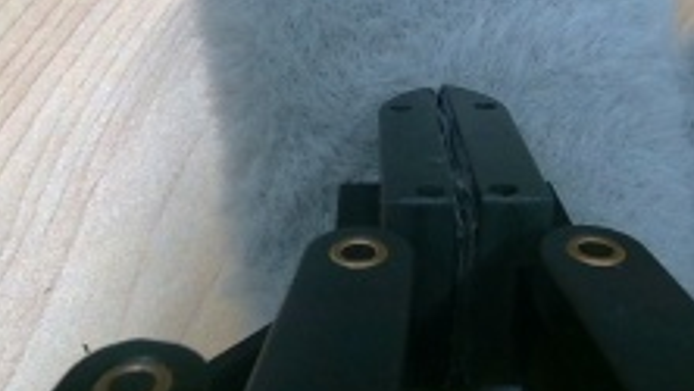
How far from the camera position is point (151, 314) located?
14.8 cm

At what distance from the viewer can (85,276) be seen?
5.88 inches

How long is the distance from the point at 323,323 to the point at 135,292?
9.3cm

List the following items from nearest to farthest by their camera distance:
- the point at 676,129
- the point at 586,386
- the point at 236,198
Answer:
the point at 586,386, the point at 676,129, the point at 236,198

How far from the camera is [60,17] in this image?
164mm

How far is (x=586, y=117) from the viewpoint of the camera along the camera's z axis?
0.132 m

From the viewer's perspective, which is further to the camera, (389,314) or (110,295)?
(110,295)

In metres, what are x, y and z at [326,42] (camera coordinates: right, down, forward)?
(-0.004, -0.032, 0.140)

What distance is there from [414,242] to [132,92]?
0.323 feet

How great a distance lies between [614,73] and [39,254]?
0.127 meters

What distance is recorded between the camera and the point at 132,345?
0.223 ft

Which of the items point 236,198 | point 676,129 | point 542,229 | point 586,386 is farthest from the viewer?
point 236,198

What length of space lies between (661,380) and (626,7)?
105mm

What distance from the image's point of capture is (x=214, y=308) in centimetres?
14.7

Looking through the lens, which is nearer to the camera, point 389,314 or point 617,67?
point 389,314

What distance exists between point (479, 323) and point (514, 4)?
0.078 m

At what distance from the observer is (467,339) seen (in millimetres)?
89

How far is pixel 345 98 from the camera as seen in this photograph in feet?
0.445

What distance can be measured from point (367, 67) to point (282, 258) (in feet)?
0.138

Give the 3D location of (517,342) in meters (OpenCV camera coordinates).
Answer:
(0.022, 0.019, 0.087)

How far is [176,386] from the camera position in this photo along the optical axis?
63 millimetres

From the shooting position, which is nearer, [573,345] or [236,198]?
[573,345]

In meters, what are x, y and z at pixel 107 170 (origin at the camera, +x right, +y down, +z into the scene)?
(-0.053, -0.006, 0.155)
